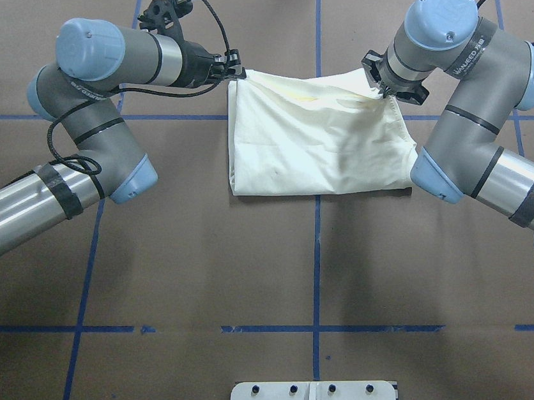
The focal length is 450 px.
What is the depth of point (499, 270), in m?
0.793
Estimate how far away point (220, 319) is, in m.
0.760
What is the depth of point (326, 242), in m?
0.810
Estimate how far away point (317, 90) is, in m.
0.855
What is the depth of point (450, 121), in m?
0.561
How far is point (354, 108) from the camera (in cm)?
85.1
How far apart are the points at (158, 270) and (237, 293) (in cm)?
14.8
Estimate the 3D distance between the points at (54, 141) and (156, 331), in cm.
43.5
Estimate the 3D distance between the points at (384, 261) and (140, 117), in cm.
55.6
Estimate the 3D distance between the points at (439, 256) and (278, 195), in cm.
31.4
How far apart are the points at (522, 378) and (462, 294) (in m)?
0.158
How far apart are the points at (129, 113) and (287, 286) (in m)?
0.470
